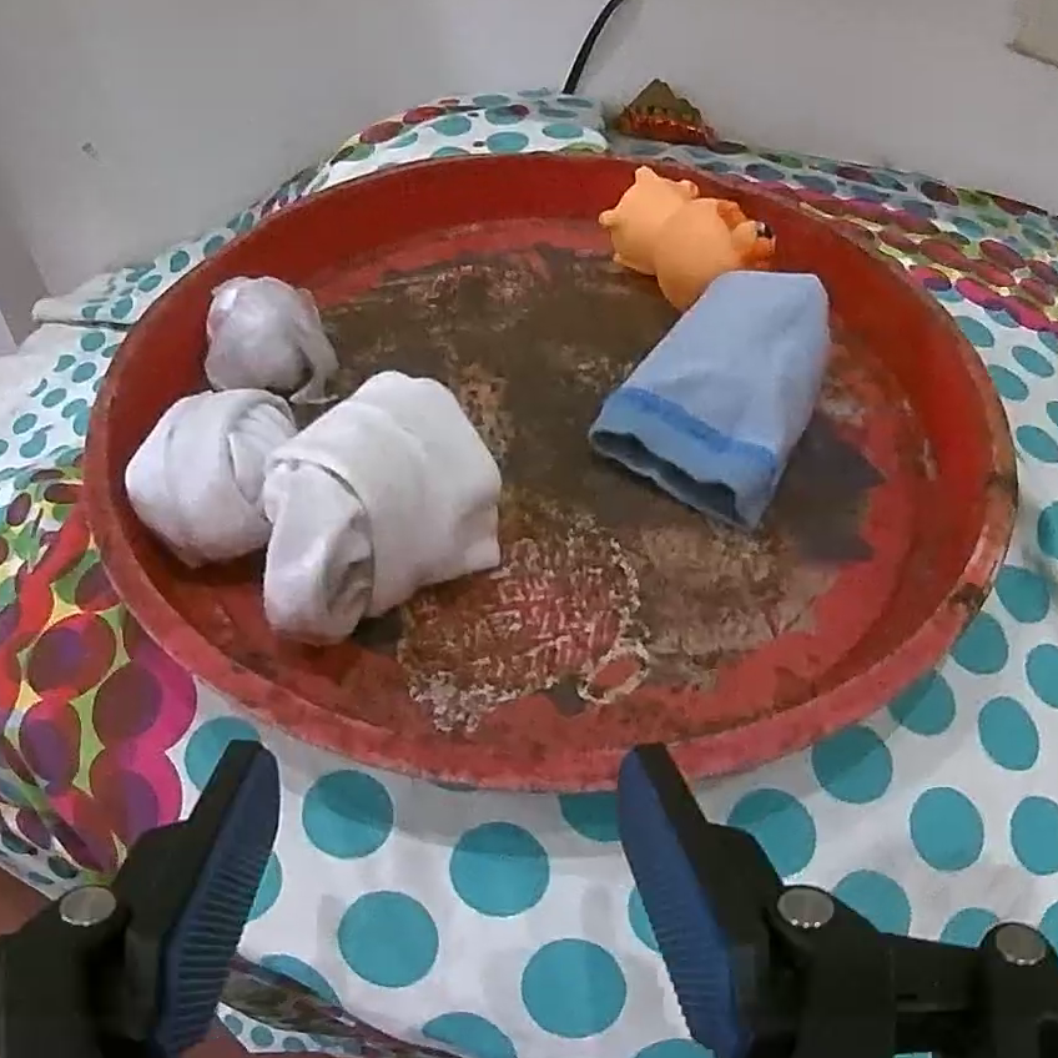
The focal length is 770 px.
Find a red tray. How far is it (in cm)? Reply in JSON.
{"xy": [628, 621], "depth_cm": 22.0}
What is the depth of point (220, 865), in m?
0.09
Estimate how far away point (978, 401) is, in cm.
21.6
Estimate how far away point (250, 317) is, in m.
0.27
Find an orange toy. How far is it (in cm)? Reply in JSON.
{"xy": [683, 238], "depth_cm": 28.1}
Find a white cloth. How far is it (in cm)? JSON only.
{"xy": [384, 497], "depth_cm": 19.5}
